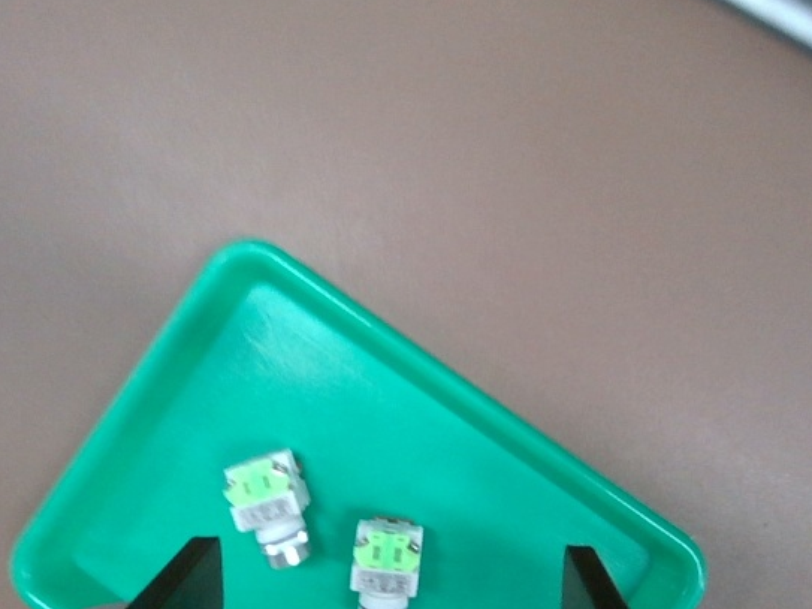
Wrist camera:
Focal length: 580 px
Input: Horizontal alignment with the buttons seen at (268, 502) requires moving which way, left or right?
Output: left
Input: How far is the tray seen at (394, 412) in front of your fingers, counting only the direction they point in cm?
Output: 18.7
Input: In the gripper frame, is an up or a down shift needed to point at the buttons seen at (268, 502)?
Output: down
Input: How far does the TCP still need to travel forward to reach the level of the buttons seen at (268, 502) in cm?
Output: 15.5
